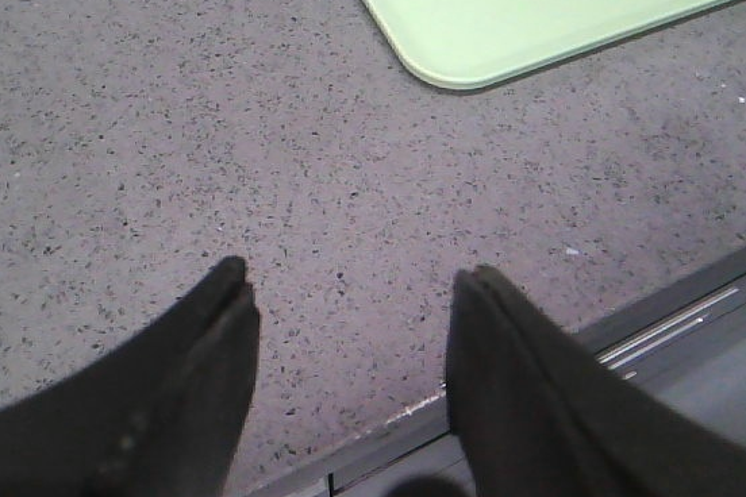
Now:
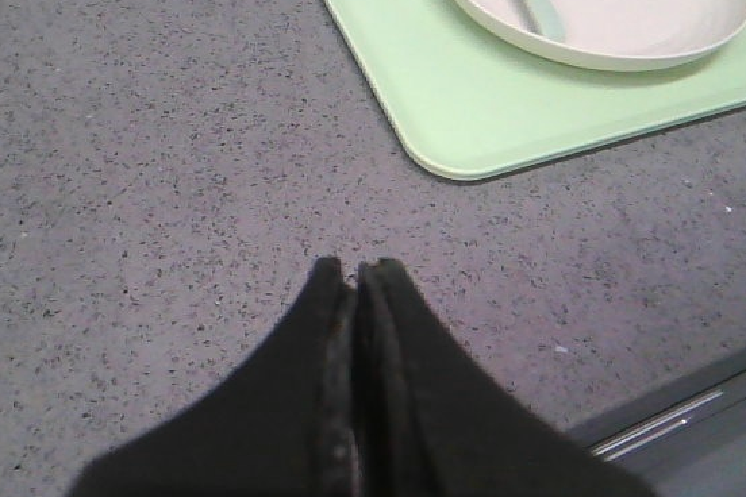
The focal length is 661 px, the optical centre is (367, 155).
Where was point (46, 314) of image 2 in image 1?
[47, 251]
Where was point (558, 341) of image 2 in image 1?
[569, 243]
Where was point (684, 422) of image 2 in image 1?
[700, 320]
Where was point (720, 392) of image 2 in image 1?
[737, 288]
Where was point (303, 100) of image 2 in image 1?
[293, 19]
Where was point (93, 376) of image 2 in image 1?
[100, 308]
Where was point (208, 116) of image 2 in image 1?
[195, 43]
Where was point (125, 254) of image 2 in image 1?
[121, 187]
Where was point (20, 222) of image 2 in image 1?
[12, 162]
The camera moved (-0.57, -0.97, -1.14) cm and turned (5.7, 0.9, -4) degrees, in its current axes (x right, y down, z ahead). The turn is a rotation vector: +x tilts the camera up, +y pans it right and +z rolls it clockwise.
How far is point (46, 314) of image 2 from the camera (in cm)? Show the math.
Same point in image 1: (47, 251)
Lens distortion: small
With the camera's turn undone = (47, 251) rotated by (-5.7, -0.9, 4) degrees = (20, 297)
Parallax in x = 20 - 46 = -26 px
Pixels from centre = 20 - 367 = -347 px
Depth = (focal length × move right - pixels from centre × move ahead) / parallax = (661 × (-0.57) - (-347) × (-1.14)) / (-26) = (-376.77 - 395.58) / (-26) = -772.35 / (-26) = 29.7 cm
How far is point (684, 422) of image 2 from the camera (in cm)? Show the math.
Same point in image 1: (700, 320)
Lens distortion: small
With the camera's turn undone = (700, 320) rotated by (-5.7, -0.9, 4) degrees = (683, 414)
Parallax in y = 414 - 422 = -8 px, too small to triangulate
Depth ≈ 29.7 cm
